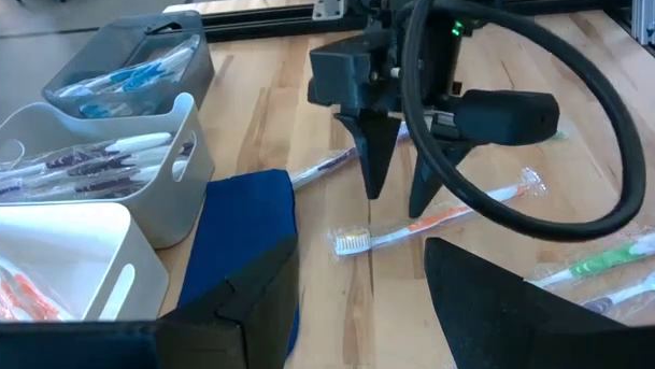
The camera sees the surface at (111, 271) at a depth of 9 in.
The camera sees the surface at (69, 167) at a depth of 13 in.
The camera sees the surface at (468, 124) at a depth of 8 in.
The camera sees the surface at (330, 165) at a depth of 14 in.
